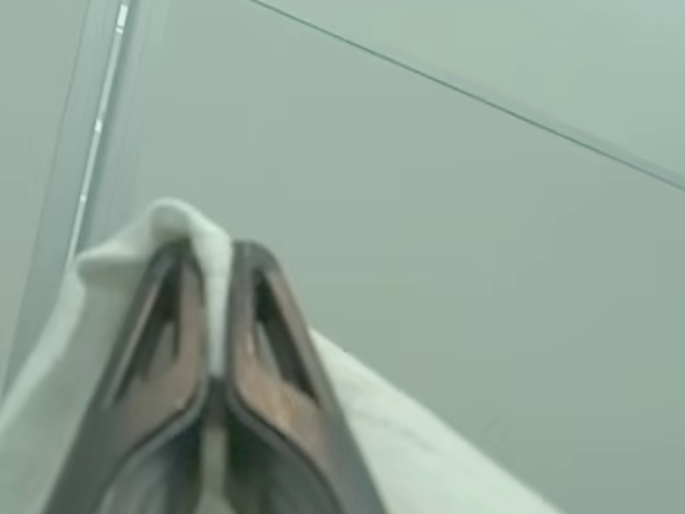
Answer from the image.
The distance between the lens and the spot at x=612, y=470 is 1153 mm.
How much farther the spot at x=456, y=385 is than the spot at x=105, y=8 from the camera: 246 mm.
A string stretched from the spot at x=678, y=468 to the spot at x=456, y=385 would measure 389 mm.
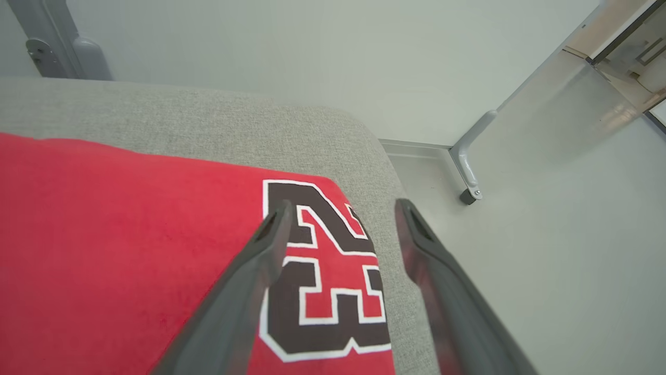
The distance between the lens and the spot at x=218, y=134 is 235 mm.
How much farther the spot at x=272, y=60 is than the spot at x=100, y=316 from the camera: 434 mm.
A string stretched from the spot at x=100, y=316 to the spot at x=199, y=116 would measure 195 mm.
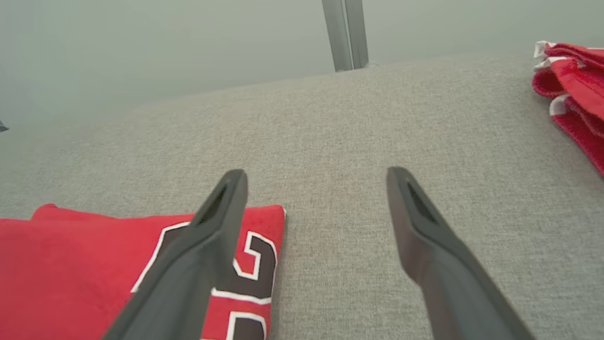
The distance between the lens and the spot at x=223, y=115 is 391 mm.
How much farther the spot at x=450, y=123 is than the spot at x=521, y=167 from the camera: 51 mm.
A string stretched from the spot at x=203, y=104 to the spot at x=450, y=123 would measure 295 mm.
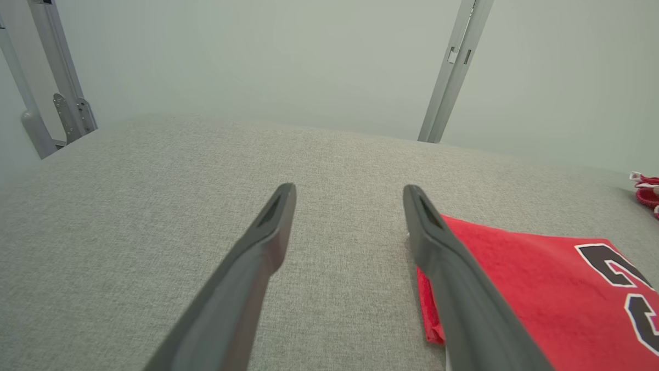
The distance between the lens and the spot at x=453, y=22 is 612 mm.
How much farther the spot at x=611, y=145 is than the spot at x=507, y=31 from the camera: 148 mm.
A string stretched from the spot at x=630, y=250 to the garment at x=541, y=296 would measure 207 mm.
